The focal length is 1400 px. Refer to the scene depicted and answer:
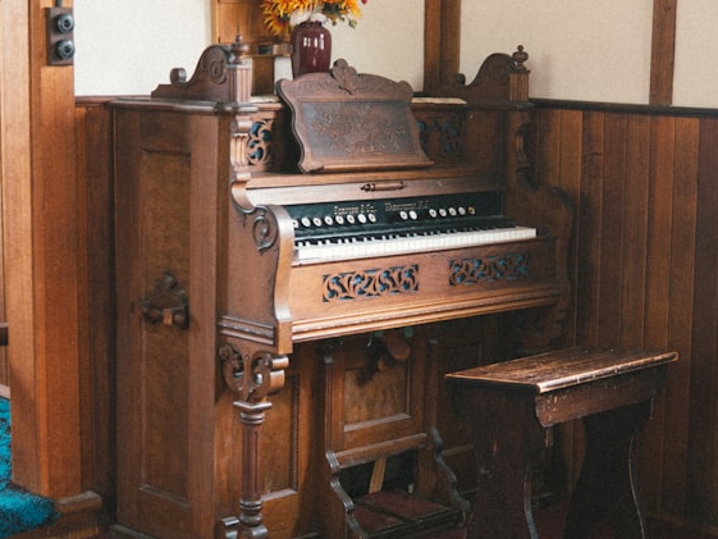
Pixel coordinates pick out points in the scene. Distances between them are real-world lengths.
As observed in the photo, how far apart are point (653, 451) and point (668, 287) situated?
57 cm

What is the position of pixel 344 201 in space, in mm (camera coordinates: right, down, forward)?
(-43, -209, 4290)

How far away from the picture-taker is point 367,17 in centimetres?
505

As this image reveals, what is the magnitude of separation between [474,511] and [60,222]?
154cm

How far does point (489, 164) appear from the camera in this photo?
482cm

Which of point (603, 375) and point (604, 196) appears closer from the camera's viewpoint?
point (603, 375)

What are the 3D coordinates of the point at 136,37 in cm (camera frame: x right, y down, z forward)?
(-71, -74, 445)

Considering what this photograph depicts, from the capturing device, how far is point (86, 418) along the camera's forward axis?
4.48 meters

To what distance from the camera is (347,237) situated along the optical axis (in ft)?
13.7

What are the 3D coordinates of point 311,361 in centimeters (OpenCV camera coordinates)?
(-15, 29, 438)

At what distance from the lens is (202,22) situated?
4615mm

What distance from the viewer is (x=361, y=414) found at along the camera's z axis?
4552 millimetres

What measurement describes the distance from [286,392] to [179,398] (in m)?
0.33

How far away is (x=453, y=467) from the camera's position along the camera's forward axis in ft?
16.0

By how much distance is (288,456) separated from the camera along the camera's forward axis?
14.4 feet

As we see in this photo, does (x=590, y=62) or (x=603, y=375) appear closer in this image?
(x=603, y=375)

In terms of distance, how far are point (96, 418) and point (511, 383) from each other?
1.44 meters

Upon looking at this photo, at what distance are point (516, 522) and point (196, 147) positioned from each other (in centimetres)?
141

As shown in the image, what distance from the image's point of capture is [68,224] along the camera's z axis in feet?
14.2

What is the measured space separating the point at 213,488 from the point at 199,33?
1.50 m
